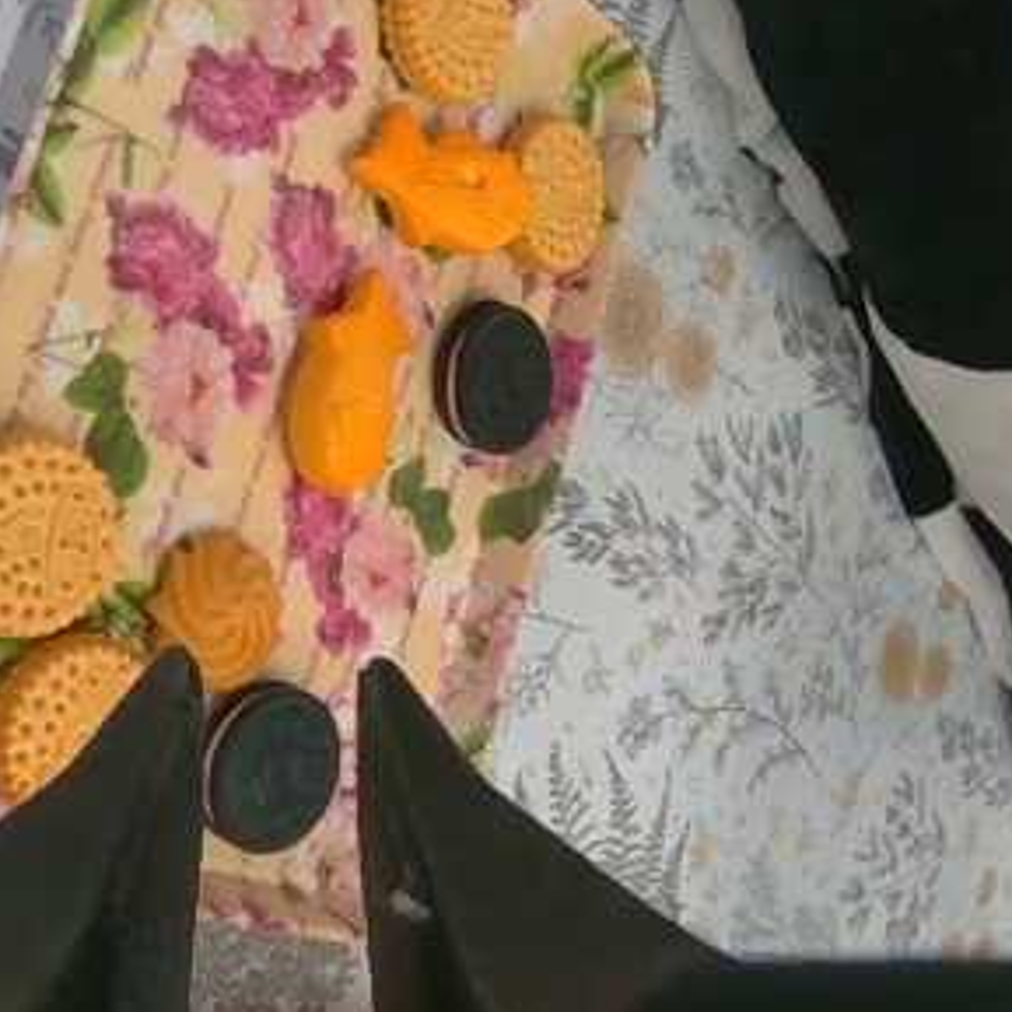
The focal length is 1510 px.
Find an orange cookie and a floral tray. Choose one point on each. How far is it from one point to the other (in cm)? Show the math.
Orange cookie: pixel (218, 607), depth ≈ 38.8 cm
Floral tray: pixel (190, 232), depth ≈ 39.0 cm
Offset in the image plane ≈ 9.7 cm
Depth offset = 39.0 - 38.8 = 0.2 cm
Distance = √(offset in the image plane² + depth offset²) = √(9.7² + 0.2²) = 9.7 cm
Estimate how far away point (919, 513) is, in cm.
66.9
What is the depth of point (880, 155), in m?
0.503
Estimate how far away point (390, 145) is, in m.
0.422
